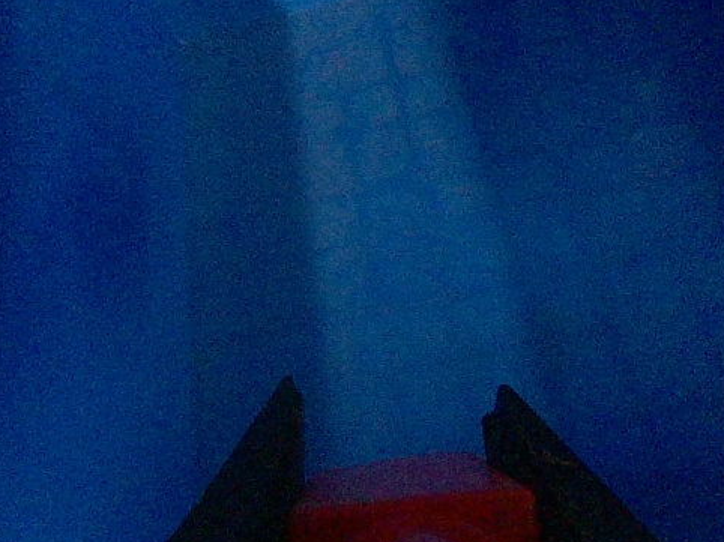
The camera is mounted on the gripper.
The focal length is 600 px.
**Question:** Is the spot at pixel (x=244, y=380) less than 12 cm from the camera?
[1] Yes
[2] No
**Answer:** [2] No

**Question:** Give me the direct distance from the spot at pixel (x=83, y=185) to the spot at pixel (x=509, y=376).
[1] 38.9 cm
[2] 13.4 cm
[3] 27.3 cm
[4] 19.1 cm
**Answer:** [4] 19.1 cm

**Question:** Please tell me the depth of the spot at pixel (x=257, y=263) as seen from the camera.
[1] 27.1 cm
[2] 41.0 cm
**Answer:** [1] 27.1 cm

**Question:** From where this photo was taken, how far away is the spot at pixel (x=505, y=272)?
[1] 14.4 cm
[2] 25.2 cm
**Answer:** [2] 25.2 cm

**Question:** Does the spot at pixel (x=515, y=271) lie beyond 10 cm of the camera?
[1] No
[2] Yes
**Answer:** [2] Yes

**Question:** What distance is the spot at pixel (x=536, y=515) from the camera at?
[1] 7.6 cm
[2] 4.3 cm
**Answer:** [1] 7.6 cm

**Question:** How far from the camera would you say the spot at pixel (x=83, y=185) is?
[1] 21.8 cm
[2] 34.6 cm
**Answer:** [1] 21.8 cm

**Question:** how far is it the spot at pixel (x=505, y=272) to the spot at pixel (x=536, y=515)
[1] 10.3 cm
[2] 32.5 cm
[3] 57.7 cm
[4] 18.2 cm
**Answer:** [4] 18.2 cm

